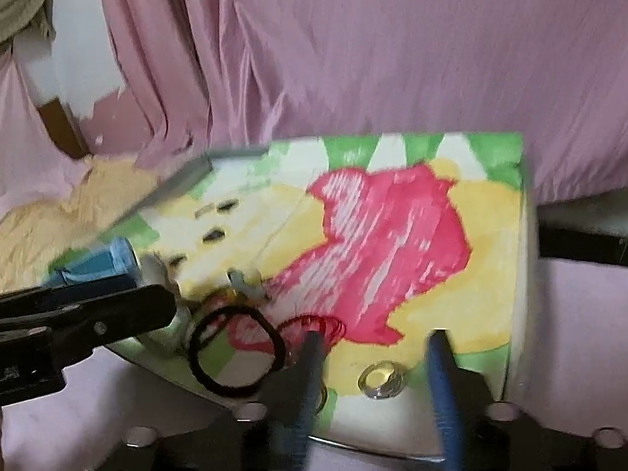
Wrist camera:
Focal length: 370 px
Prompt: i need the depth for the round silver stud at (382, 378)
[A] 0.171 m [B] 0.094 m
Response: A

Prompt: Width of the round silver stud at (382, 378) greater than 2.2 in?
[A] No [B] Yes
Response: A

